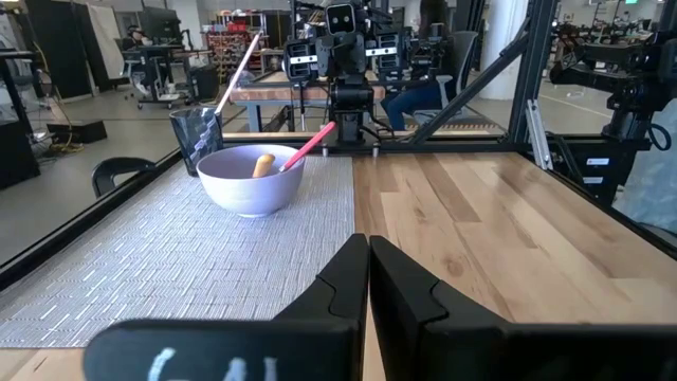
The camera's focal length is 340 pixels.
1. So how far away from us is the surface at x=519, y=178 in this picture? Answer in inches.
Around 23.9 inches.
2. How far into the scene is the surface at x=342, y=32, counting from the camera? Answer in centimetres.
About 55.3 centimetres.
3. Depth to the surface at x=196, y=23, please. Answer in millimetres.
The camera is 4287 millimetres from the surface at x=196, y=23.
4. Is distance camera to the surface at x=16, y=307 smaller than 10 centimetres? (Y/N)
N.
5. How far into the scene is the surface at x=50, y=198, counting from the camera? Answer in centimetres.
Roughly 256.9 centimetres.
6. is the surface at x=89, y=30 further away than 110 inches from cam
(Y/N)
Y.
